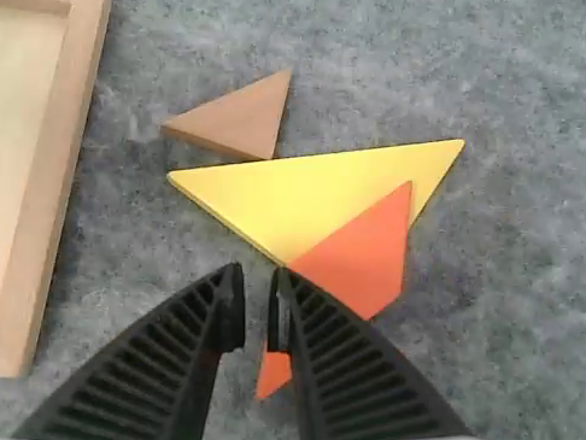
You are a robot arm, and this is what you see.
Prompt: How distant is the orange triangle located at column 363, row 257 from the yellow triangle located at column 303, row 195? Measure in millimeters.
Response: Just about 26 millimeters.

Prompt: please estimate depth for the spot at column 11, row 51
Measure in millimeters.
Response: Estimated at 167 millimeters.

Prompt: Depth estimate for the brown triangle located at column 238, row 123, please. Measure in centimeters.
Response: Maybe 16.6 centimeters.

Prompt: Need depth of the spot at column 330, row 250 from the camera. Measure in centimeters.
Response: About 15.5 centimeters from the camera.

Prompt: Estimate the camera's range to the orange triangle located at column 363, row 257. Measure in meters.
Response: It's about 0.155 meters away.

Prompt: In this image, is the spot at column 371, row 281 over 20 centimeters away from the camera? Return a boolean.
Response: false

